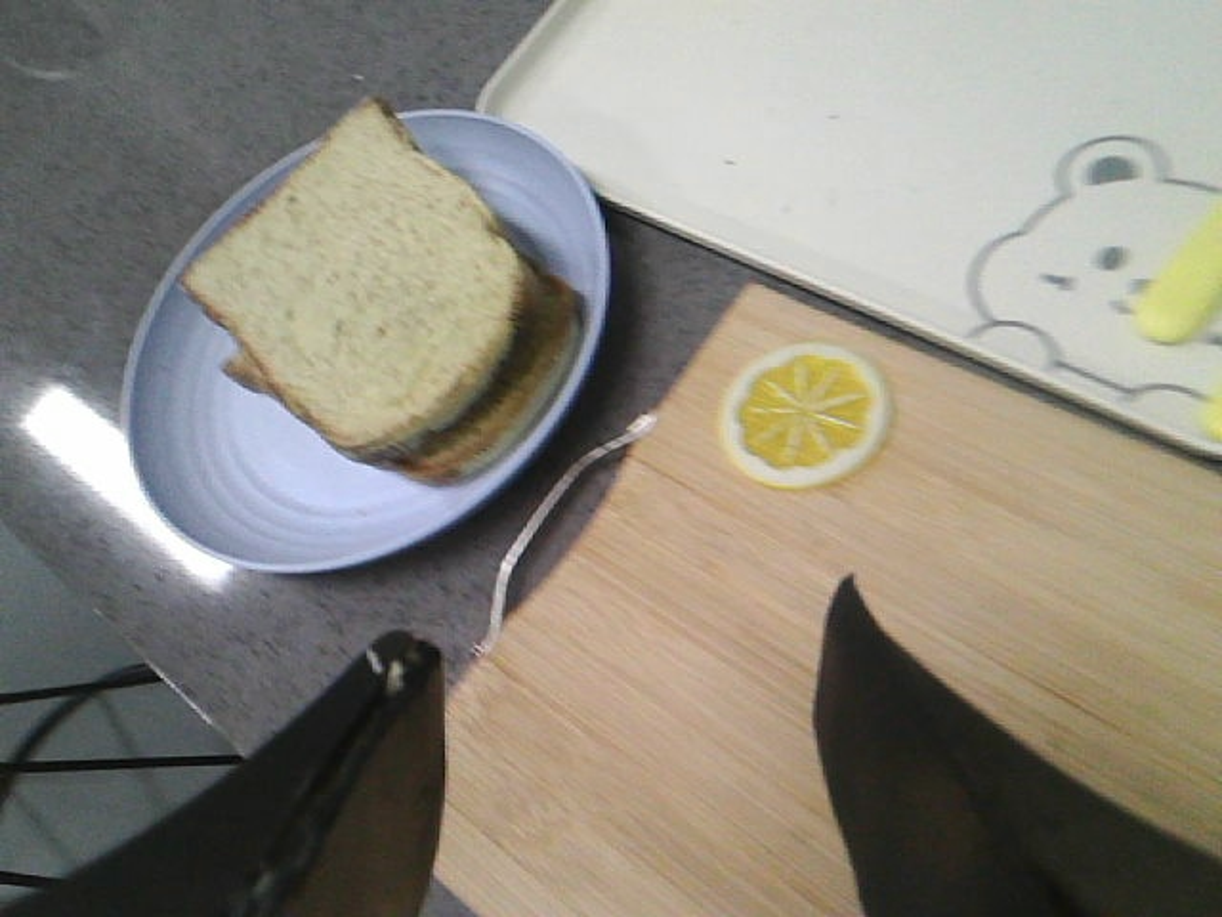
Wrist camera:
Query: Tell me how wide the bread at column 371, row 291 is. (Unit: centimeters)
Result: 11 cm
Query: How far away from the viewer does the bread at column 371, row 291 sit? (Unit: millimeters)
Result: 364 mm
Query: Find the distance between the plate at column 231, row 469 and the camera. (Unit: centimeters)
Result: 42 cm
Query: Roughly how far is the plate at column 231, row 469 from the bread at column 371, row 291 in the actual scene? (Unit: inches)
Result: 5 in
